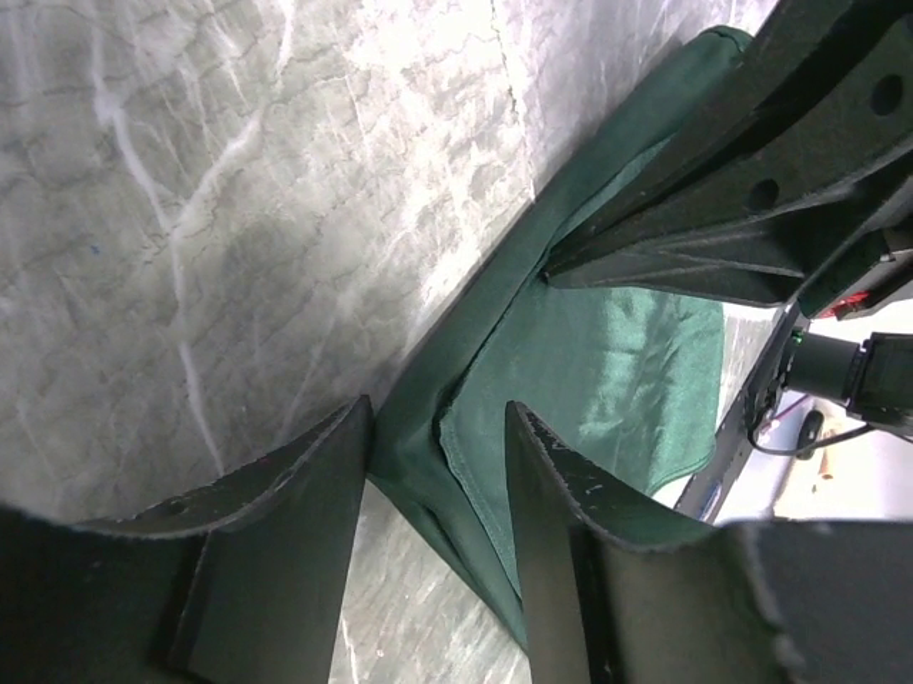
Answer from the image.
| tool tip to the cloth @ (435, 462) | 3 cm |
